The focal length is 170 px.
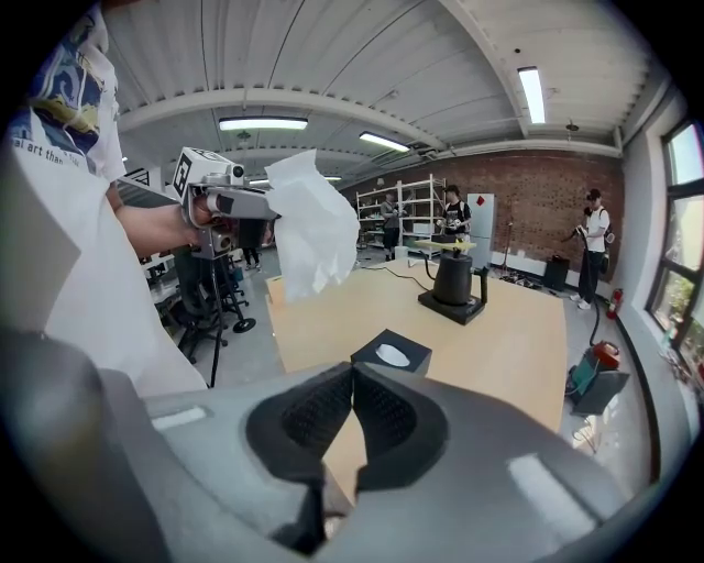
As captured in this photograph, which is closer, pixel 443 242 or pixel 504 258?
pixel 443 242

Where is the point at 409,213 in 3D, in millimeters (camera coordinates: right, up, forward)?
(1541, 1839, 4251)

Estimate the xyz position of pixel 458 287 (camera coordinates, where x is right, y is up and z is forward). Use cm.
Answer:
(33.2, -2.2, 47.8)

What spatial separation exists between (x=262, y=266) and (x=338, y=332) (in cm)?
470.1

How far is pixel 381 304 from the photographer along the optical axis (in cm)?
60.6

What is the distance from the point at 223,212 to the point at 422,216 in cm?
459.5

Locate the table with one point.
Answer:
[517,341]

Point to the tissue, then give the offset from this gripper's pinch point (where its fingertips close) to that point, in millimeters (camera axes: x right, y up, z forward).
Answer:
(310, 225), offset (-36, 108, 54)

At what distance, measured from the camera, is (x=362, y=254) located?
15.223 feet

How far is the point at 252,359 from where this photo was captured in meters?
1.292

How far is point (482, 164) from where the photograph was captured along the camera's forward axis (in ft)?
8.267

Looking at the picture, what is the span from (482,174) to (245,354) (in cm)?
489.2

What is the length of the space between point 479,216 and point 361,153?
130.28 inches

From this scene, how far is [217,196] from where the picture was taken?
0.497 ft

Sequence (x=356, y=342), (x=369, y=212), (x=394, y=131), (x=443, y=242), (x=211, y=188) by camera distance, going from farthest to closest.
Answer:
(x=369, y=212) > (x=394, y=131) > (x=443, y=242) > (x=356, y=342) > (x=211, y=188)

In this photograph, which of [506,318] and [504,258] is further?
[504,258]

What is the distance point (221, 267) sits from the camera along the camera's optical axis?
1.701 meters

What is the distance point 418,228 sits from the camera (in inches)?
154.43

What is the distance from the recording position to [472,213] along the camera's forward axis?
2682 mm
